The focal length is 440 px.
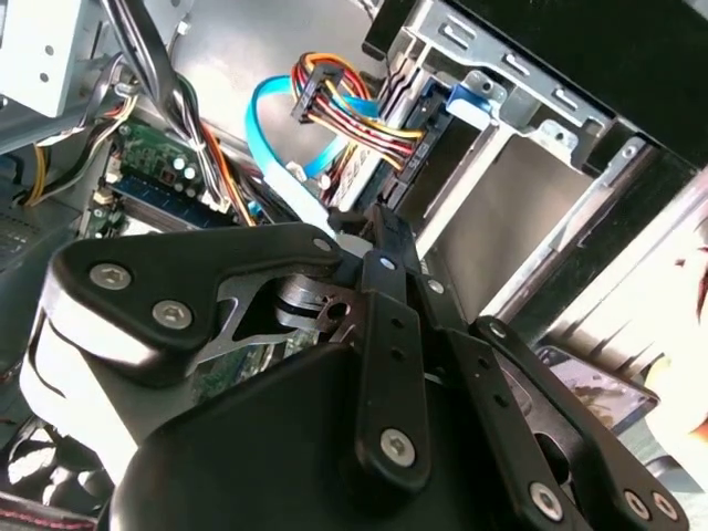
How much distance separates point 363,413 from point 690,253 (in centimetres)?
41.3

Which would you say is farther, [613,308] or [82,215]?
[613,308]

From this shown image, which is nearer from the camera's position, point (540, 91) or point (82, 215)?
point (540, 91)

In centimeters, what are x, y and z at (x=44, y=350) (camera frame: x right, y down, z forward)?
(-5.4, 1.5, 7.6)

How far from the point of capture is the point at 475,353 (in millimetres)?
96

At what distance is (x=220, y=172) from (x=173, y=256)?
19.4cm

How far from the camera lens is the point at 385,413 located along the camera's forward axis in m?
0.07

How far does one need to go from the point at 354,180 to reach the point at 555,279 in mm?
95

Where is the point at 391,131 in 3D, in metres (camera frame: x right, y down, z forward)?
(0.015, -0.050, 0.167)

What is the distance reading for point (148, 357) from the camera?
6.8 centimetres

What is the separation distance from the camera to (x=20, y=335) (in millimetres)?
344

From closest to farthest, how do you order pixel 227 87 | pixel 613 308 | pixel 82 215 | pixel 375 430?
pixel 375 430
pixel 227 87
pixel 82 215
pixel 613 308

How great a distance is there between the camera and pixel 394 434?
0.217 feet

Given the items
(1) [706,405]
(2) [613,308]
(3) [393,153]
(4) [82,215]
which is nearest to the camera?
(3) [393,153]

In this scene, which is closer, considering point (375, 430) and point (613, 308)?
point (375, 430)

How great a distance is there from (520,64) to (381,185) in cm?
7.0

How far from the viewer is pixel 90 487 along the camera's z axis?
0.32 m

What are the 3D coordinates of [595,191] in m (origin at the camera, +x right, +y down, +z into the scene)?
(0.095, -0.028, 0.170)

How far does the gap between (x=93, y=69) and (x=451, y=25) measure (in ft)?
0.66

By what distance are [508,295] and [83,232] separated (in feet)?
1.09

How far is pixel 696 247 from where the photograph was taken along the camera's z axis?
0.36 meters

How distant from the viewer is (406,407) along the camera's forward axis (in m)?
0.07

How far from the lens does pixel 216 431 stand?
61mm
